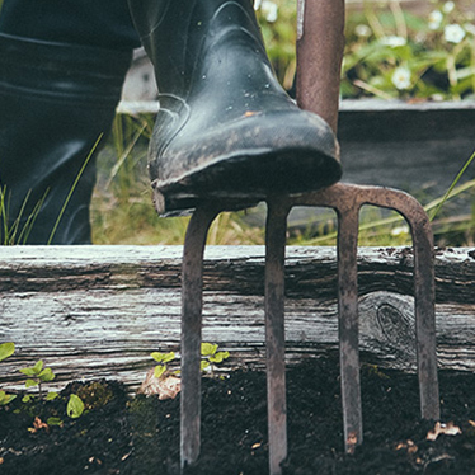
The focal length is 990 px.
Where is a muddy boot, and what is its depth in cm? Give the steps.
Pixel: (37, 135)
Edges: (19, 241), (52, 43)
Span in the image = sqrt((52 - 19)**2 + (241 - 43)**2) = 201 px
Actual span ~ 19.4 cm
Distance = focal length * actual span / span in the image = 990 * 19.4 / 201 = 95.6 cm
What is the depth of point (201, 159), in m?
0.68
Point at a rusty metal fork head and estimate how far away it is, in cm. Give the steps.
Pixel: (274, 310)
Edges: (180, 424), (427, 216)
Span in the image = sqrt((427 - 180)**2 + (424 - 216)**2) = 323 px
Actual span ~ 24.1 cm
Distance = focal length * actual span / span in the image = 990 * 24.1 / 323 = 73.9 cm
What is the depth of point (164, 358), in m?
0.81
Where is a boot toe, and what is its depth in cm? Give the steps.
Pixel: (248, 160)
Edges: (156, 178), (337, 142)
Span in the image = sqrt((337 - 156)**2 + (178 - 142)**2) = 185 px
Actual span ~ 12.5 cm
Distance = focal length * actual span / span in the image = 990 * 12.5 / 185 = 66.9 cm
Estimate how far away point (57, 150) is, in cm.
97.6
